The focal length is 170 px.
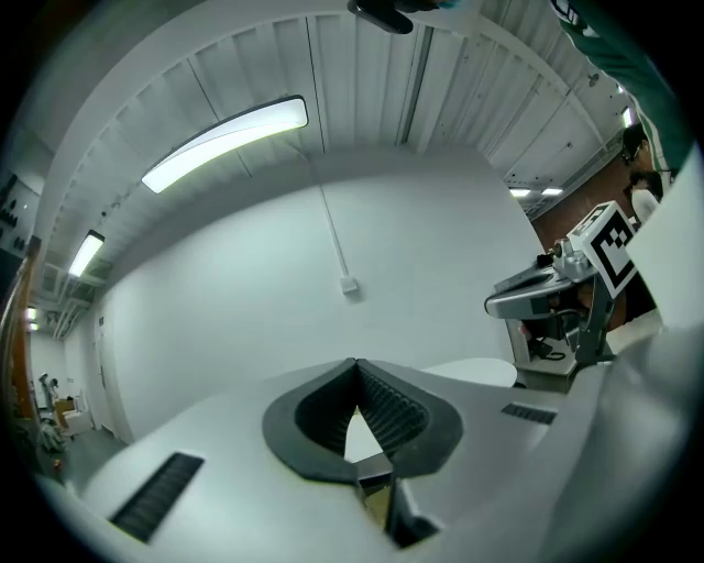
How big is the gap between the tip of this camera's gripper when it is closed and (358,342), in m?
0.83

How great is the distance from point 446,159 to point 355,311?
1699mm

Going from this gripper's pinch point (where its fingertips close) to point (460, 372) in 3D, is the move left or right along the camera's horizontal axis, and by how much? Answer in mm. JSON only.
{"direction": "right", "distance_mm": 450}

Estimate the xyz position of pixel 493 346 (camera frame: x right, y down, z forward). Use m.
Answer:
(0.938, 0.459, 0.869)

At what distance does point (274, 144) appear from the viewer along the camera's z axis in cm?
106.8

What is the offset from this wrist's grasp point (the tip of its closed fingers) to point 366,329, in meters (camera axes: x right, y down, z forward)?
(0.069, 0.232, 0.796)

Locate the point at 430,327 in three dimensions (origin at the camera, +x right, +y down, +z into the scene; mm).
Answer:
(459, 289, 911)

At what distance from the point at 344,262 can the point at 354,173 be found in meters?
0.80

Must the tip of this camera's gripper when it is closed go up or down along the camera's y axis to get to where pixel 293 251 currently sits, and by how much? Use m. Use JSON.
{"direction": "up", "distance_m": 0.230}

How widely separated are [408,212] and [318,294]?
846 mm

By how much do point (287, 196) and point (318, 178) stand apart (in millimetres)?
287

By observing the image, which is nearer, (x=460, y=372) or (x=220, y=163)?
(x=460, y=372)

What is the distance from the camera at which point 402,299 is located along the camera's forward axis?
37.59 inches

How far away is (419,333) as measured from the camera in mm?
901

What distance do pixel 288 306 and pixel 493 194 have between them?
6.656 feet

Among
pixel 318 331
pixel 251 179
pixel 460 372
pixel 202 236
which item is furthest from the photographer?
pixel 251 179

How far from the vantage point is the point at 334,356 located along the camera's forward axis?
0.86 m

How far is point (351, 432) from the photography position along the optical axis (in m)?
0.44

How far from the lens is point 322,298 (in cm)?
95.1

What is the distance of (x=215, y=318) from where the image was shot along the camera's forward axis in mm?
901

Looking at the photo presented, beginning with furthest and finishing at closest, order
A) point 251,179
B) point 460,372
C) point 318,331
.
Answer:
point 251,179
point 318,331
point 460,372

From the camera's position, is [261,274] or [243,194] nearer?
[261,274]

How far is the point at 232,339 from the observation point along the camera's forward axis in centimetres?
87.1

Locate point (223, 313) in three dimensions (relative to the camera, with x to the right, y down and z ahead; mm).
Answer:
(-841, 232, 912)

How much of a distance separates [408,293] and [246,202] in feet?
4.59

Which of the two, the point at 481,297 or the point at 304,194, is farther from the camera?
the point at 304,194

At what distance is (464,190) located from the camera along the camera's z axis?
1.21 metres
